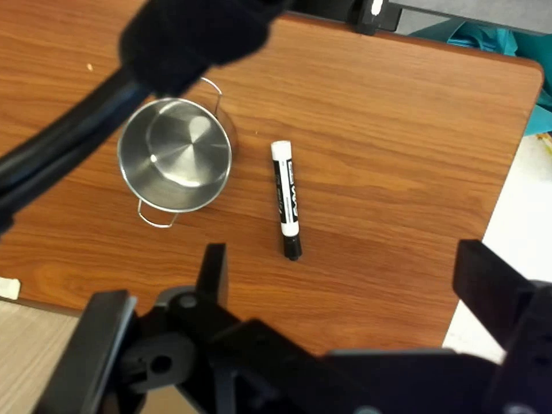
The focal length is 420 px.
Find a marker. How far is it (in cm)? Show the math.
Position in the image: (281, 145)
Endpoints: (280, 140), (293, 260)
Span in the image = √((293 − 280)² + (260 − 140)²) = 121 px
True span ≈ 12.4 cm
Depth = focal length × true span / span in the image = 420 × 12.4 / 121 = 43.0 cm
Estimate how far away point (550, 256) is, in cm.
129.8
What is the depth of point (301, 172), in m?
0.426
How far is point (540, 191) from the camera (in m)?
1.240
